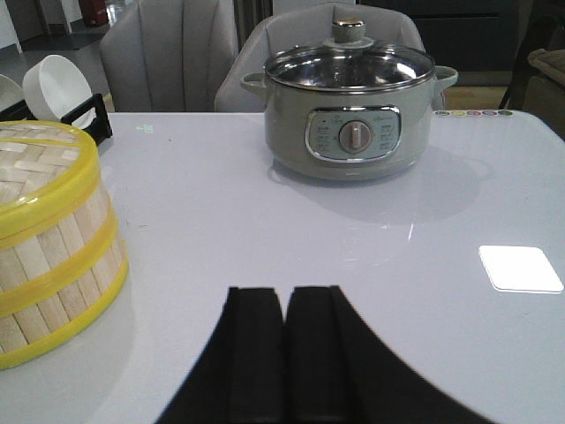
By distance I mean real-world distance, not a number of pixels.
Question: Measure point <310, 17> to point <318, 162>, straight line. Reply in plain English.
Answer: Between point <310, 17> and point <318, 162>, the distance is 535 millimetres.

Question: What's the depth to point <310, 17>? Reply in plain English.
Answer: Point <310, 17> has a depth from the camera of 974 millimetres.

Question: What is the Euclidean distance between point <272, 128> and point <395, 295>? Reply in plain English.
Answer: Taking depth into account, point <272, 128> and point <395, 295> are 297 millimetres apart.

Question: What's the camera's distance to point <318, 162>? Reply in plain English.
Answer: The photo places point <318, 162> at a depth of 577 millimetres.

